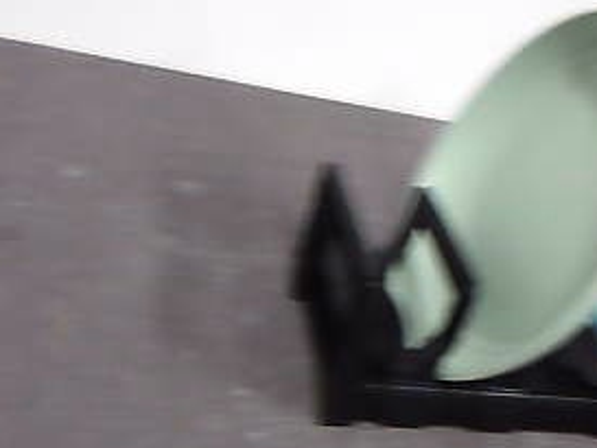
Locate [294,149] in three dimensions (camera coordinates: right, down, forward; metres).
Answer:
(-0.002, -0.053, 0.723)

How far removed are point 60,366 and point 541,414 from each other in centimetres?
22.7

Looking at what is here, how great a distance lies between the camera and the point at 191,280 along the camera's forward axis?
0.54 meters

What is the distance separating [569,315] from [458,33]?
0.47 meters

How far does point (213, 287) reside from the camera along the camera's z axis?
0.54 m

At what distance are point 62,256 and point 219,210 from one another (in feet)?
0.37

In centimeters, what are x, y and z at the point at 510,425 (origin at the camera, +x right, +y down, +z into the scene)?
(10.4, 10.0, 48.0)

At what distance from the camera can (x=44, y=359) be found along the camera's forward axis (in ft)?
1.50

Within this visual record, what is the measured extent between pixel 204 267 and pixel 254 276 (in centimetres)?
2.7

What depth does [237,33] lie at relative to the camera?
0.80 meters

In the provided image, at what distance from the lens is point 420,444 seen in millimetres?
458

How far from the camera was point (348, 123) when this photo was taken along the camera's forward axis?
2.604ft

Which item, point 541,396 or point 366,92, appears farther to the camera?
point 366,92

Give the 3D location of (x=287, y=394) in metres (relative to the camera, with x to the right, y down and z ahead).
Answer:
(-0.005, 0.080, 0.470)

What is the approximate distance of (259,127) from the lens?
740 millimetres

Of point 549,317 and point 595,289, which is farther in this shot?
point 549,317

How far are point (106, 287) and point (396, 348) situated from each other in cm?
14.8

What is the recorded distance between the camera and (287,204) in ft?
2.11

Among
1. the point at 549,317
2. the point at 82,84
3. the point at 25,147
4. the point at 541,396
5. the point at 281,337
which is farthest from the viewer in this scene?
the point at 82,84

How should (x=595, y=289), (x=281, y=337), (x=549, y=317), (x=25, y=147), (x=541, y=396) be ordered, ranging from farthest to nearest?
(x=25, y=147) > (x=281, y=337) > (x=541, y=396) > (x=549, y=317) > (x=595, y=289)

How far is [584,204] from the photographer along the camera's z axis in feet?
1.54

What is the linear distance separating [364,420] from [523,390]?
0.08 meters

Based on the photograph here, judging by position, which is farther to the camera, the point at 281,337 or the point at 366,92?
the point at 366,92
